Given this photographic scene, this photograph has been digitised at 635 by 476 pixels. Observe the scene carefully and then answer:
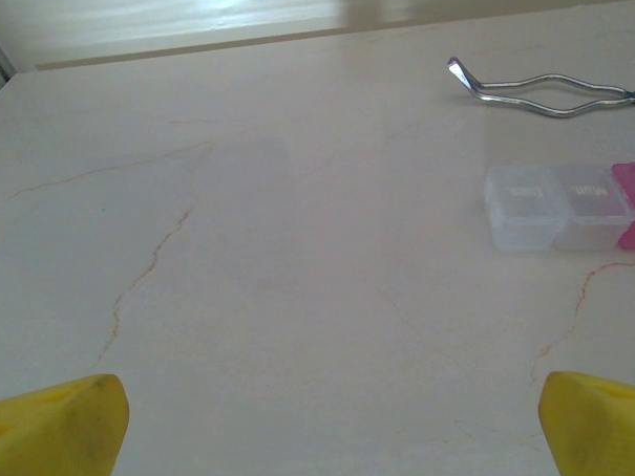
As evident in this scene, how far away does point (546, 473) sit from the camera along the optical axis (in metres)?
0.14

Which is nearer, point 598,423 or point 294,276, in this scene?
point 598,423

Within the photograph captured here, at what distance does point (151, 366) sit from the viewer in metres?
0.18

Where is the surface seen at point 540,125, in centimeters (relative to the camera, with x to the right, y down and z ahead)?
(14.4, -7.3, 26.3)

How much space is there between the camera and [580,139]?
0.815 ft

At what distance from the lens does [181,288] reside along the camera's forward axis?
205 millimetres

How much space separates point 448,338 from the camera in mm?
172

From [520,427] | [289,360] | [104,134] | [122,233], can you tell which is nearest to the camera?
[520,427]

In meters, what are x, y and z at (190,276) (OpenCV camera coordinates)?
(-0.064, 0.019, 0.210)

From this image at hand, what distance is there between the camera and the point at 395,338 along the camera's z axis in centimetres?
17.4

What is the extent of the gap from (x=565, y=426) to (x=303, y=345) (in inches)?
4.32

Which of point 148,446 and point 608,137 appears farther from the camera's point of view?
point 608,137

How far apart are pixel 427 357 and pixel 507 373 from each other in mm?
31

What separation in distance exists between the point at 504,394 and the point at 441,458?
0.04 meters

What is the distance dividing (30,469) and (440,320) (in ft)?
0.49

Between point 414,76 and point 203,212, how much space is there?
198mm

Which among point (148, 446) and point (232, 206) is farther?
point (232, 206)

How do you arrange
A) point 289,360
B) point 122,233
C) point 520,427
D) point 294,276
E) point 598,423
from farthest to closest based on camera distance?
1. point 122,233
2. point 294,276
3. point 289,360
4. point 520,427
5. point 598,423

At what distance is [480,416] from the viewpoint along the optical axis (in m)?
0.15

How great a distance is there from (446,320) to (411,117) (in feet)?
0.52

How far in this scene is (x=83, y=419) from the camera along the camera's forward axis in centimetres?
8.1

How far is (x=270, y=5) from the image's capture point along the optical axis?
1.286ft

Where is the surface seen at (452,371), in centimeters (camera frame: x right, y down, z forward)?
(5.4, 5.3, 16.2)
